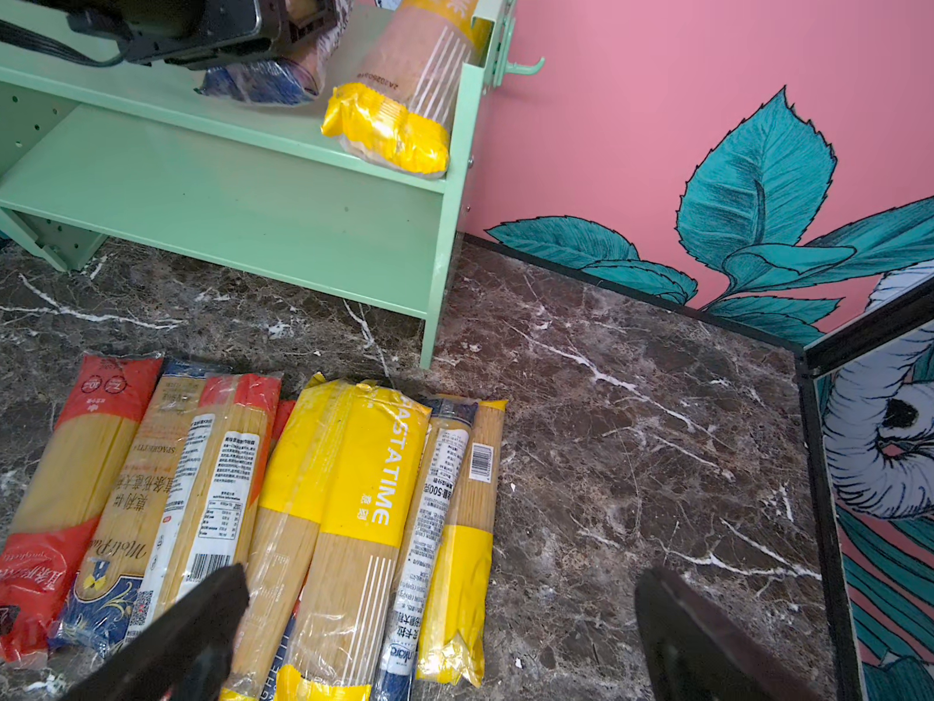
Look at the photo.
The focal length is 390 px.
How far must I translate sideways so my jaws align with the white label at [204, 422]?
Roughly 9.2 inches left.
Say the depth of the white label at [204, 422].
Around 15.7 inches.
